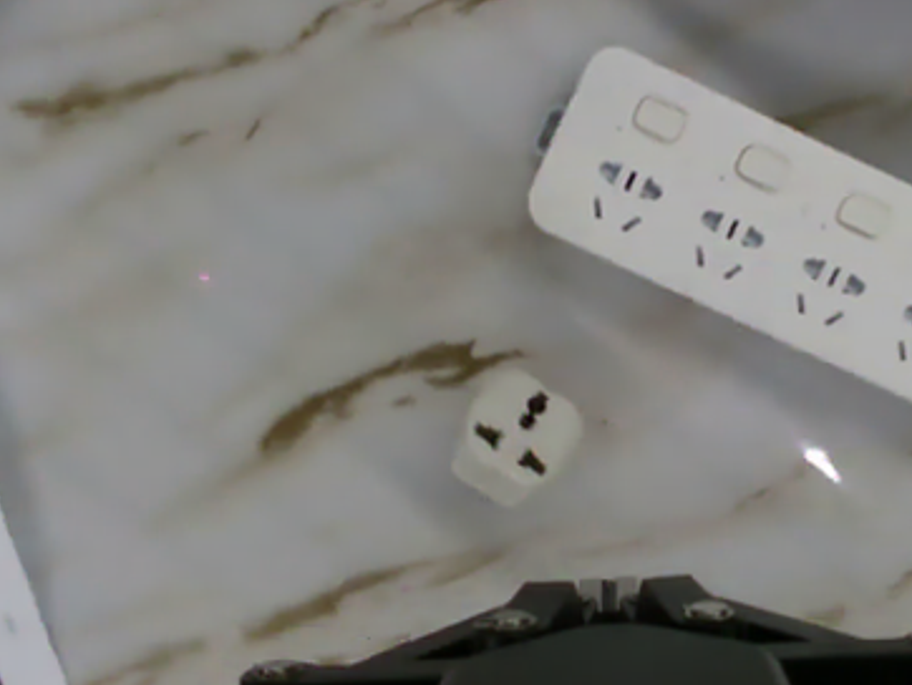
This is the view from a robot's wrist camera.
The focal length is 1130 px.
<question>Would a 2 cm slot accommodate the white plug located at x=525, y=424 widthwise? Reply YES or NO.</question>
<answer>NO</answer>
